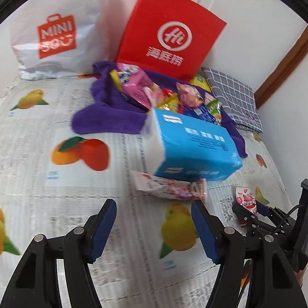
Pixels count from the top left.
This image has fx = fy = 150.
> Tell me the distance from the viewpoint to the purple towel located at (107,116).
I'd say 194 mm.
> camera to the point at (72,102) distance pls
Approximately 224 mm.
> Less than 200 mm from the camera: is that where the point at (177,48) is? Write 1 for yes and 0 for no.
0
